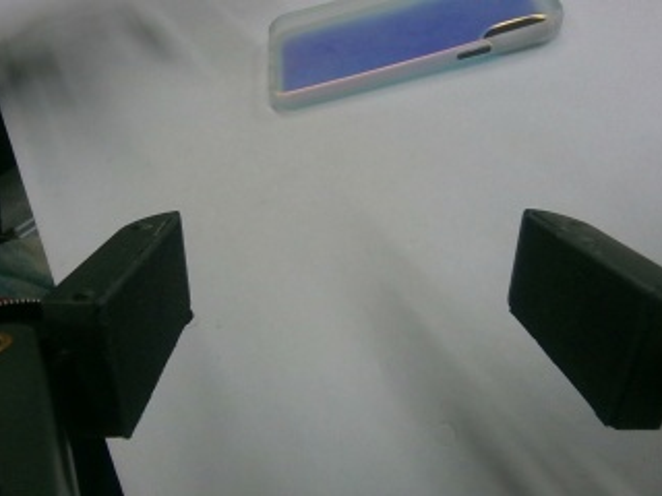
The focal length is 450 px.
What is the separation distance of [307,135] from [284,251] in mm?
67

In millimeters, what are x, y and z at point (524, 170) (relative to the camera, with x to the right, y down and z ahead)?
(78, -31, 183)

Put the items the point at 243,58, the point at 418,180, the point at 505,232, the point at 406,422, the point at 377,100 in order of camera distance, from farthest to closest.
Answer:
the point at 243,58
the point at 377,100
the point at 418,180
the point at 505,232
the point at 406,422

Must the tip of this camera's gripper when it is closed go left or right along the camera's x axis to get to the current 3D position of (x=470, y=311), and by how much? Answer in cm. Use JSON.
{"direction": "right", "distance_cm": 4.3}

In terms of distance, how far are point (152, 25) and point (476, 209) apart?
280 mm

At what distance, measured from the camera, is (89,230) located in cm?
22.8

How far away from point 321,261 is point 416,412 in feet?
0.226

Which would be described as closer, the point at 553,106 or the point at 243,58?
the point at 553,106

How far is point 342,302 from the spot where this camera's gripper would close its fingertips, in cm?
6.0

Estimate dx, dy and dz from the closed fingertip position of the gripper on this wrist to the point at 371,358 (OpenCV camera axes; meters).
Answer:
(0.009, 0.032, 0.045)

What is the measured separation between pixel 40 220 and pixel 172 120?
0.300ft

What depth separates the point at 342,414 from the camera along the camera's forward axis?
0.150 meters

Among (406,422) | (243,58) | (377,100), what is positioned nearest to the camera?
(406,422)

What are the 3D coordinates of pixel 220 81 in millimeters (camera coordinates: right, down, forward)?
(-66, -100, 267)

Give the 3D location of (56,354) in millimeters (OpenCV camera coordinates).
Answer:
(-42, 16, 67)

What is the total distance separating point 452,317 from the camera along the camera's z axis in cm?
15.8

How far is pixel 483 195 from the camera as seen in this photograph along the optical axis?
0.594ft

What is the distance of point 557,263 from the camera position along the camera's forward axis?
9.0 cm

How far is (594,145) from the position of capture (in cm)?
18.1

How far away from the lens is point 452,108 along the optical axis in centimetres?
21.0

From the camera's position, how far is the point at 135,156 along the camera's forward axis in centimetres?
25.0

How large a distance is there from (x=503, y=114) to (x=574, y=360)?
14.2 centimetres

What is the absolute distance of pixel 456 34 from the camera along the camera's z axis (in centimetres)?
23.5

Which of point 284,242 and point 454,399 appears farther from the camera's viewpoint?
point 284,242

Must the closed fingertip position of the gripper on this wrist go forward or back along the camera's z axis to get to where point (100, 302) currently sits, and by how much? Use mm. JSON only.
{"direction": "back", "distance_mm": 47}

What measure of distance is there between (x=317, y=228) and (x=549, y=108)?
113 mm

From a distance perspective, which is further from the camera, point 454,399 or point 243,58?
point 243,58
